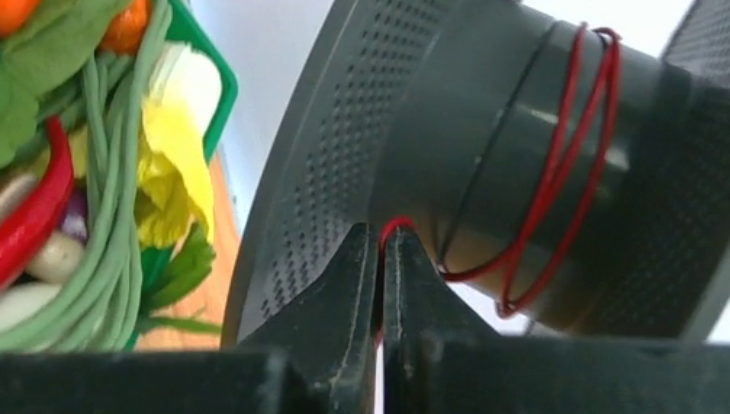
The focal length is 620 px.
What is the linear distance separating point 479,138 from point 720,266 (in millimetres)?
68

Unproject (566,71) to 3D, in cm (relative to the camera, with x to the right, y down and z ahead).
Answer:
(5.2, -3.5, 15.7)

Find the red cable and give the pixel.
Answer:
[569,151]

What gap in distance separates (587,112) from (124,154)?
33.9cm

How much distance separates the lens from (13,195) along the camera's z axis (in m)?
0.365

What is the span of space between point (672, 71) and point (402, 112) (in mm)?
72

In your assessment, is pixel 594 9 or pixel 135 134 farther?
pixel 594 9

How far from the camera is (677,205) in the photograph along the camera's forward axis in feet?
0.432

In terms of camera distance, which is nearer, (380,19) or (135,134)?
(380,19)

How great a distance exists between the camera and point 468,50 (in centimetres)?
16.0

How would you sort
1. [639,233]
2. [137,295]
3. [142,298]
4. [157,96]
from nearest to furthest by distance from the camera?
1. [639,233]
2. [137,295]
3. [142,298]
4. [157,96]

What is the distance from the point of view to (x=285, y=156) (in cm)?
11.7

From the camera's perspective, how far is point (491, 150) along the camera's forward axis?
0.513 feet

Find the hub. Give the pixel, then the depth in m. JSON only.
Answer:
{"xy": [481, 128], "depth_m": 0.156}

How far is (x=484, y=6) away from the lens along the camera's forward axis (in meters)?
0.166

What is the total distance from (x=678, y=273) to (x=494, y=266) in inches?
2.19

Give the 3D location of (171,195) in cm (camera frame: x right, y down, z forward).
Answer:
(-14.2, -0.9, 46.3)

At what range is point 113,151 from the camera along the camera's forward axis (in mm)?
416

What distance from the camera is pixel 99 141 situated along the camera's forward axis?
16.57 inches
